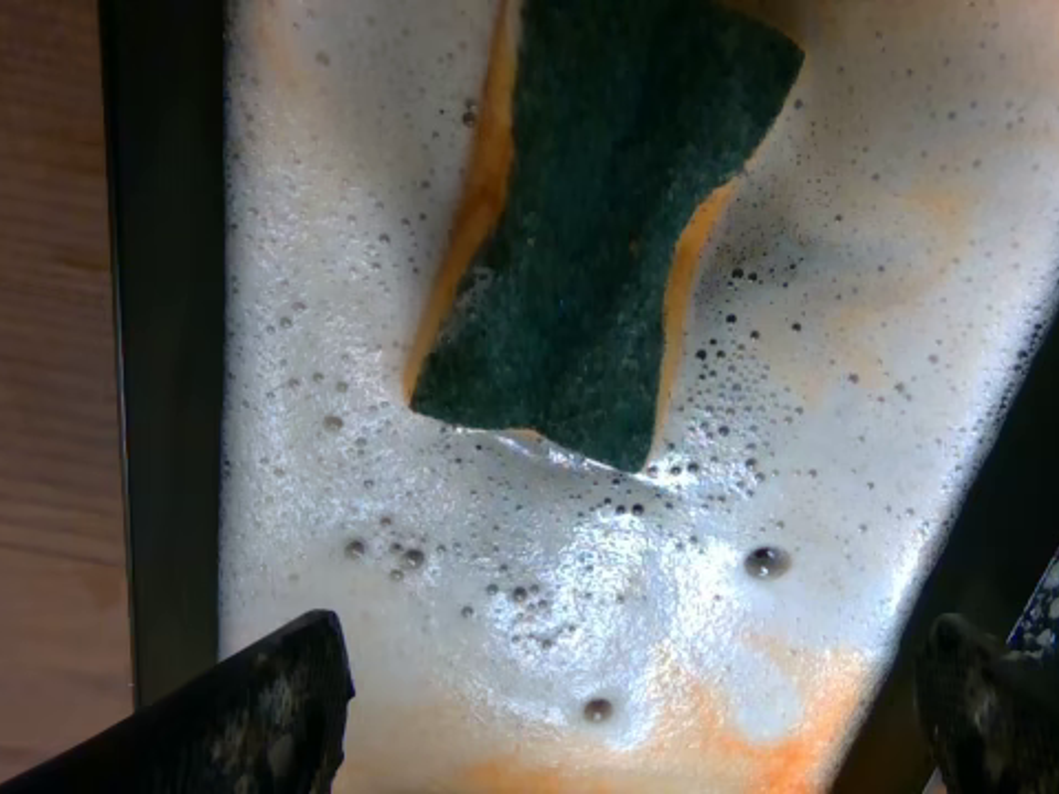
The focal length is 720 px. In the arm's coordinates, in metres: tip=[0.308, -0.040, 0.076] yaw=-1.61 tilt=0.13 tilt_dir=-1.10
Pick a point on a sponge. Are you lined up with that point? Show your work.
Sponge: at (636, 89)
Going straight down, the gripper lands at: (597, 450)
Offset right in the image ≈ 0.007 m
Offset up in the image ≈ 0.070 m
Image right, in the arm's axes = (cos(yaw), sin(yaw)) = (cos(-1.61), sin(-1.61)) = (-0.039, -0.999)
Image up, in the arm's axes = (-sin(yaw), cos(yaw)) = (0.999, -0.039)
Move = offset right × image right + offset up × image up = 0.007 × (-0.039, -0.999) + 0.070 × (0.999, -0.039) = (0.070, -0.010) m
Target = tip + move = (0.308, -0.040) + (0.070, -0.010) = (0.378, -0.050) m
Distance to move = √(0.070² + (-0.010)²) = 0.071 m
Lined up (within 0.02 m)? 0.071 ≥ 0.02, so no
